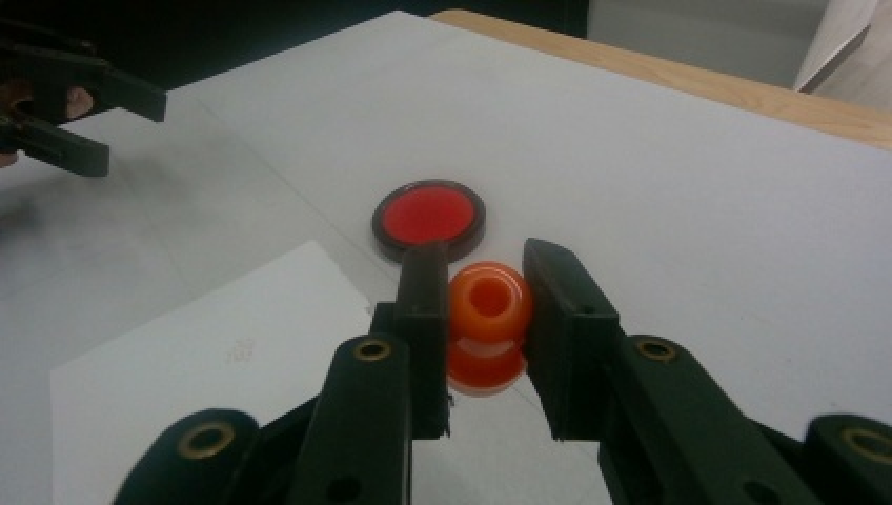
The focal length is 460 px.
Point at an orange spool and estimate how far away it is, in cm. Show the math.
Pixel: (491, 299)
Edge pixels: (488, 395), (492, 262)
Apparent size = √((492 - 488)² + (395 - 262)²) = 133 px
Physical size ≈ 2.7 cm
Depth = focal length · physical size / apparent size = 460 · 2.7 / 133 = 9.3 cm
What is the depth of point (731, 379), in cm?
19.4
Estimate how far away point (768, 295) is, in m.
0.223
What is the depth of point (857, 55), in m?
1.774
